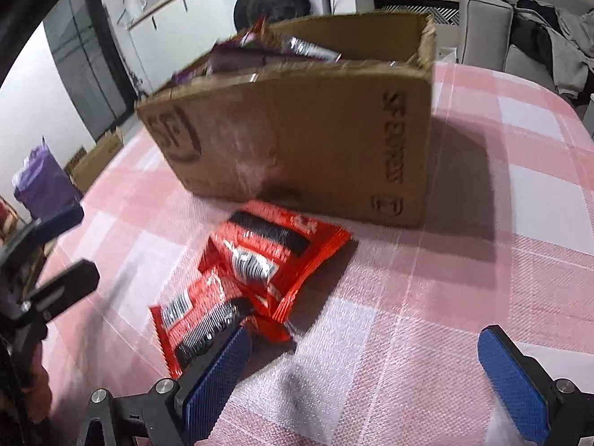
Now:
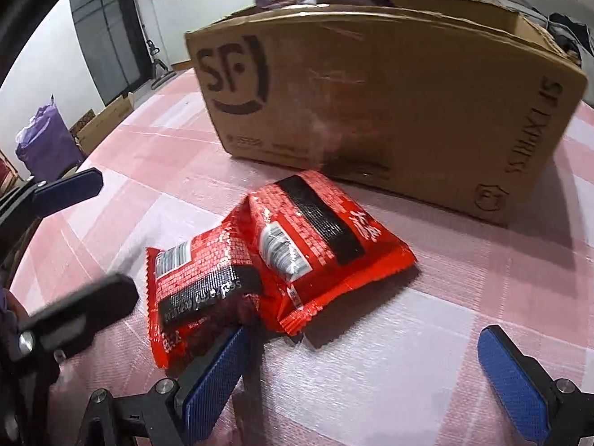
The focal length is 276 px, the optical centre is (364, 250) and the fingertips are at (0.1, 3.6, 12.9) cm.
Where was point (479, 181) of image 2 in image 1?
[371, 193]
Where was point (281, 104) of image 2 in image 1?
[211, 153]
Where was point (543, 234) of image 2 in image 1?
[459, 230]
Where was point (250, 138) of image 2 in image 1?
[201, 180]
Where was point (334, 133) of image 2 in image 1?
[253, 171]
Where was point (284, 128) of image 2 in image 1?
[220, 171]
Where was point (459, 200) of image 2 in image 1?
[364, 211]
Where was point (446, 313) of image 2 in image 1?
[354, 312]
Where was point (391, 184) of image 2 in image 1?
[307, 205]
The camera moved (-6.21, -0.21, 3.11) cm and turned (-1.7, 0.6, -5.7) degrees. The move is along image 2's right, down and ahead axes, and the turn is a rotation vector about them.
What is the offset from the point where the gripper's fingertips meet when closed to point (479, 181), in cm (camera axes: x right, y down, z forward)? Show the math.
In image 1: (371, 193)
Lens distortion: too large to triangulate
Estimated depth ≈ 15.2 cm
Right of the camera ≈ 6.9 cm
Down from the camera ≈ -4.1 cm
From the fingertips = (right, down, depth) - fingertips = (6.9, -4.1, 15.2) - (0.1, 3.6, 12.9) = (6.8, -7.7, 2.3) cm
Between the fingers? no
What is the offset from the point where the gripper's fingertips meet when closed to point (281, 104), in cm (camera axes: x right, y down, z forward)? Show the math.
In image 1: (211, 153)
Lens distortion: too large to triangulate
Estimated depth ≈ 15.1 cm
Right of the camera ≈ -5.3 cm
Down from the camera ≈ -9.2 cm
From the fingertips = (right, down, depth) - fingertips = (-5.3, -9.2, 15.1) - (0.1, 3.6, 12.9) = (-5.4, -12.8, 2.2) cm
Between the fingers? no
